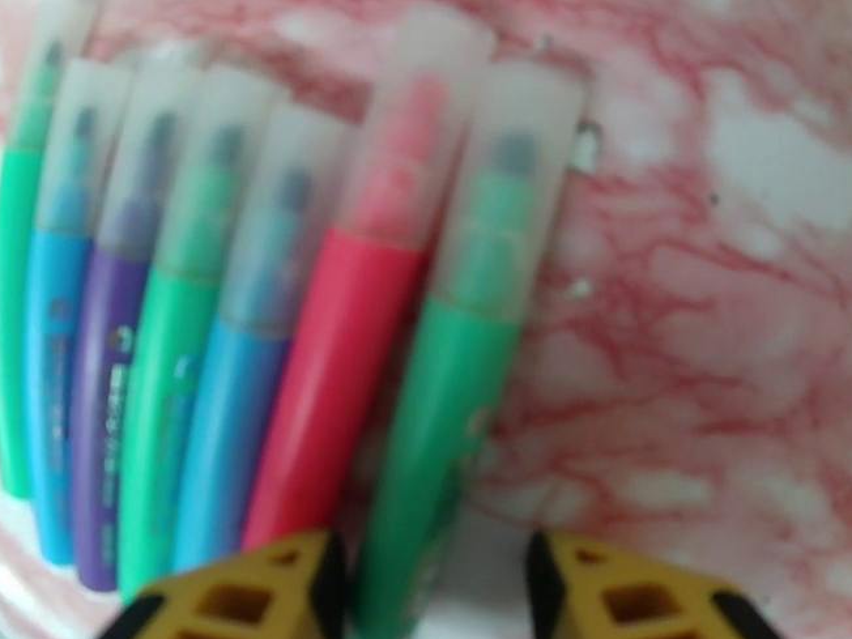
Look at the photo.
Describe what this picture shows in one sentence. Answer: A row of colourful markers with translucent caps lies on a red-and-white marbled surface, with the yellow and black tips of a gripper at the bottom edge.
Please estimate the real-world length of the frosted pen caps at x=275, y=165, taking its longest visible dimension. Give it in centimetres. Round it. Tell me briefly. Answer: Best guess, 4 cm.
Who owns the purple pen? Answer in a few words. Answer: Can't tell from the photo.
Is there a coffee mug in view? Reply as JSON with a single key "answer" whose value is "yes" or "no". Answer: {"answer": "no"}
